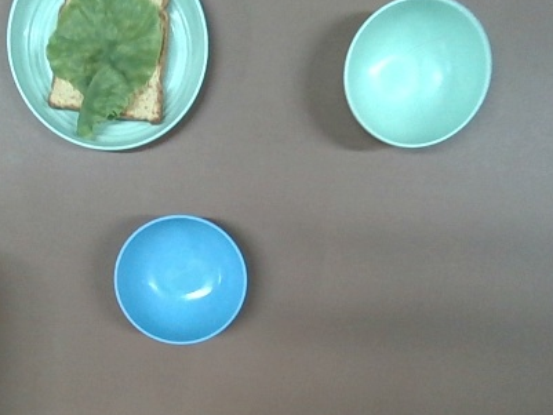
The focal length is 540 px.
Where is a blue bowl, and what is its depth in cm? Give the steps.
Position in the image: (181, 272)
Edge pixels: (115, 279), (246, 279)
Span in the image = 246 - 115 = 131 px
Actual span ≈ 13.6 cm
Depth = focal length * actual span / span in the image = 540 * 13.6 / 131 = 56.1 cm
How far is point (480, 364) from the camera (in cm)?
60.9
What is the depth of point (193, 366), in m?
0.621
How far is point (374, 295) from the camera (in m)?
0.596
